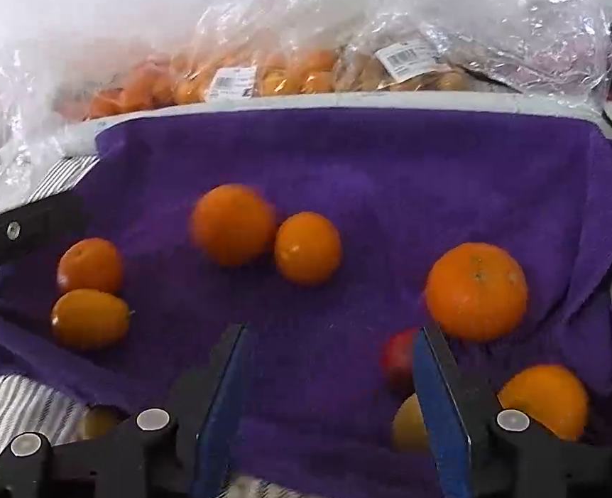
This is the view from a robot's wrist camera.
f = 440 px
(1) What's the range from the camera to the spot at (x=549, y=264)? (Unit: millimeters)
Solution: 180
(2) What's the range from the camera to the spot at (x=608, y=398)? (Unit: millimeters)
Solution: 126
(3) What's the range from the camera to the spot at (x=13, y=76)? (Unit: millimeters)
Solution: 293
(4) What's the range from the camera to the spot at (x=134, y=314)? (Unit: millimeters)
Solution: 220
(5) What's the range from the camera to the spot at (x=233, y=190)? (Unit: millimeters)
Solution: 221
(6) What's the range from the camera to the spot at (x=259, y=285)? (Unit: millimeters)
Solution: 218
